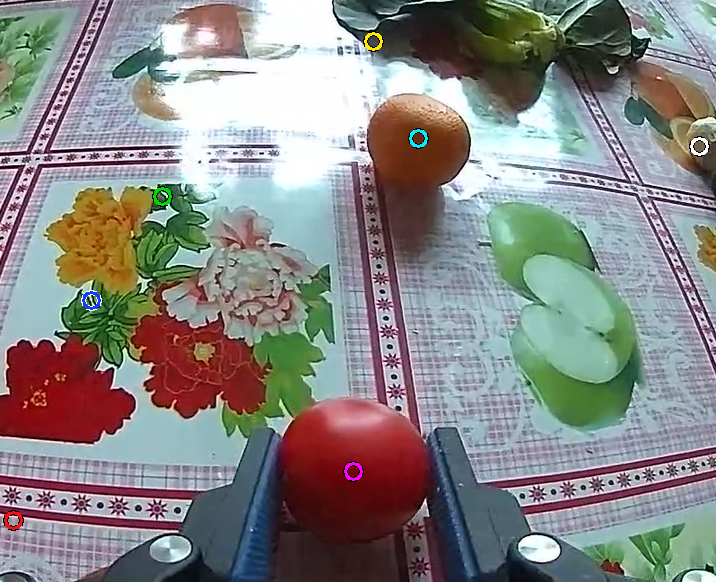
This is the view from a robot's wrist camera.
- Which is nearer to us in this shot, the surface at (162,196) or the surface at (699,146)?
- Looking at the surface at (162,196) and the surface at (699,146), what sits nearer the lens is the surface at (162,196).
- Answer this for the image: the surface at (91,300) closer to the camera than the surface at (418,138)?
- yep
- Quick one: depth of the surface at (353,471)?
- The surface at (353,471) is at a depth of 10.2 centimetres.
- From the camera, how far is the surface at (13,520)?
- The photo places the surface at (13,520) at a depth of 10.6 centimetres.
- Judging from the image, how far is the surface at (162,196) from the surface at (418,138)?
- The 3D distance between the surface at (162,196) and the surface at (418,138) comes to 8.6 centimetres.
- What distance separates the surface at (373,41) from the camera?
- The distance between the camera and the surface at (373,41) comes out to 24.6 centimetres.
